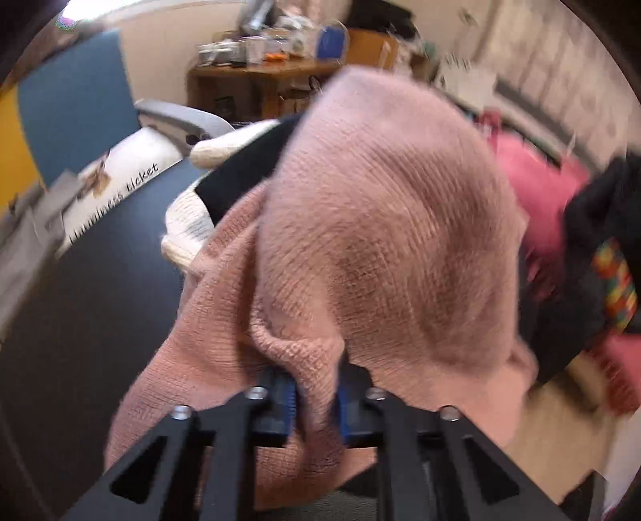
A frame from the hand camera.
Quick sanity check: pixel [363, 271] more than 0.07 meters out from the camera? yes
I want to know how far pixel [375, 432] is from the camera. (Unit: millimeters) 64 millimeters
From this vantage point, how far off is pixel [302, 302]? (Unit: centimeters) 9 centimeters
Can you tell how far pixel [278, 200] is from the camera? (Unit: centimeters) 9 centimeters
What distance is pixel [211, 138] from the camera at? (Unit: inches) 16 inches
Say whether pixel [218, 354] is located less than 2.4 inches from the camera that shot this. no
